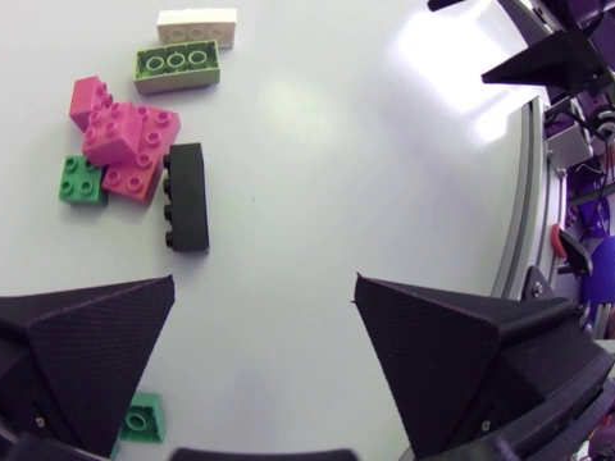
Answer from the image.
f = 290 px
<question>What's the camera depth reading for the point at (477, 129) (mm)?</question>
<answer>273 millimetres from the camera.</answer>
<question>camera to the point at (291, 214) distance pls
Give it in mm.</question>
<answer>Somewhere near 197 millimetres.</answer>
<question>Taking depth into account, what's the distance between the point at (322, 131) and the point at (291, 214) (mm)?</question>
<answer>About 70 millimetres, straight-line.</answer>
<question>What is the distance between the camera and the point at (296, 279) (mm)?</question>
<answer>Approximately 192 millimetres.</answer>
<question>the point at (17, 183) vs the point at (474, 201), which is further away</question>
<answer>The point at (474, 201) sits farther back.</answer>
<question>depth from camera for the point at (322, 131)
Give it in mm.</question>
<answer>The point at (322, 131) sits about 213 millimetres away.</answer>
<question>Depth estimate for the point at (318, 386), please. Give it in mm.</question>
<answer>187 millimetres.</answer>
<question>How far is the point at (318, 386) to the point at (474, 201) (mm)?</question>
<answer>I'd say 217 millimetres.</answer>
